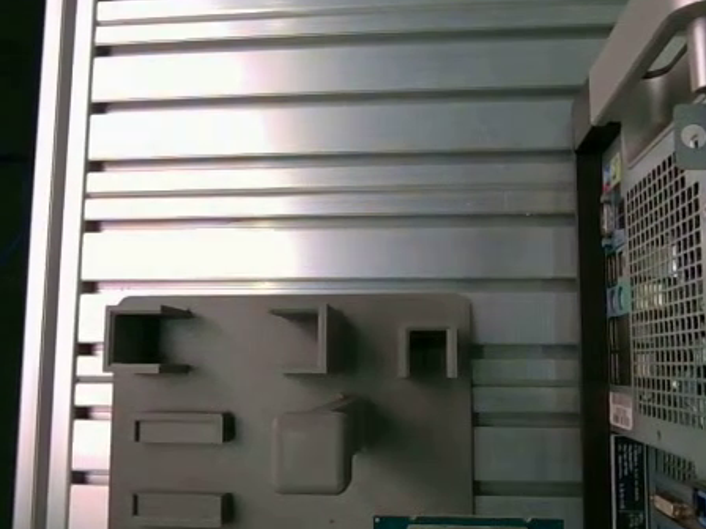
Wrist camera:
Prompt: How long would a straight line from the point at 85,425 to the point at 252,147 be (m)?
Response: approx. 0.205 metres

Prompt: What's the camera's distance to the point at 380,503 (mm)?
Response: approx. 354 millimetres

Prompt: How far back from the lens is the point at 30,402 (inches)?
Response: approx. 15.5 inches

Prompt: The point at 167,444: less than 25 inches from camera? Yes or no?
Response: yes

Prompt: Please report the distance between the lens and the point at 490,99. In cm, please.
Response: approx. 38.9 centimetres

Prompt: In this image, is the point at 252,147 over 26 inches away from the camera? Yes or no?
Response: no

